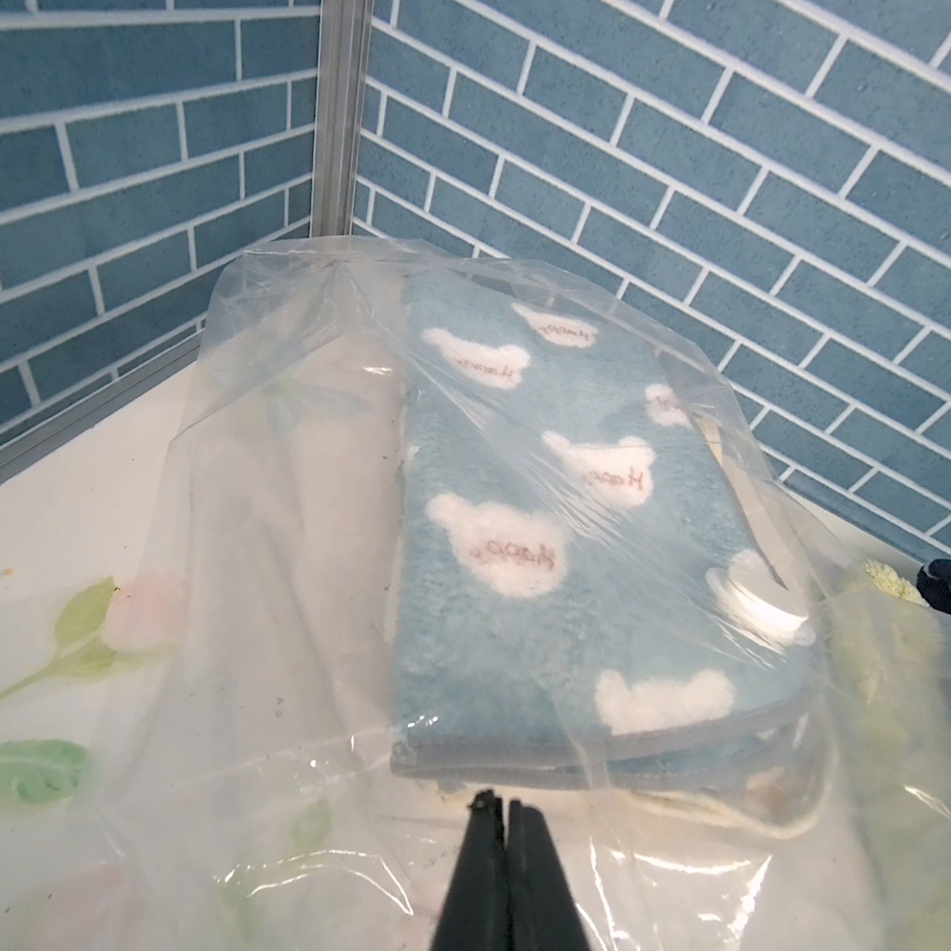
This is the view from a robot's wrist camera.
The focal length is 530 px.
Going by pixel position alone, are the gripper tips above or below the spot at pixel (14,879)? Above.
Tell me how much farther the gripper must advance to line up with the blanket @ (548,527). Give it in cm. About 17.8 cm.
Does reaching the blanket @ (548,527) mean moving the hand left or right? Right.
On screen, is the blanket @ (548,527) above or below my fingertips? Above.
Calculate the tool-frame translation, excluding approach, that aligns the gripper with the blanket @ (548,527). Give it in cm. Right: 2.4 cm, down: 4.3 cm.
